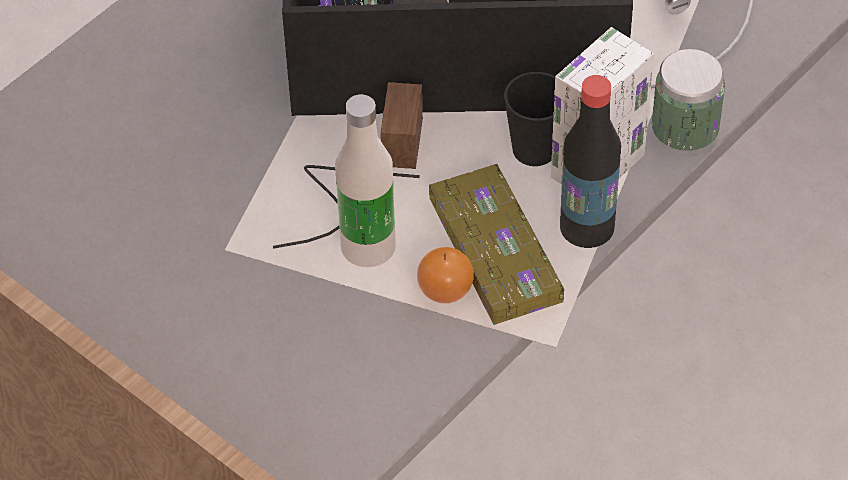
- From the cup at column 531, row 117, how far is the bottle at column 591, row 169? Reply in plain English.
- Roughly 0.20 m.
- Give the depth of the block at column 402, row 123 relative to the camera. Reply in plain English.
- About 2.53 m.
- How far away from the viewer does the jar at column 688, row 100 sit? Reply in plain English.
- Estimated at 2.51 m.
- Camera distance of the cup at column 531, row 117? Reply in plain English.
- Maybe 2.57 m.
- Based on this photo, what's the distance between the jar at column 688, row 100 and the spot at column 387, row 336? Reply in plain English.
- Around 0.42 m, point to point.
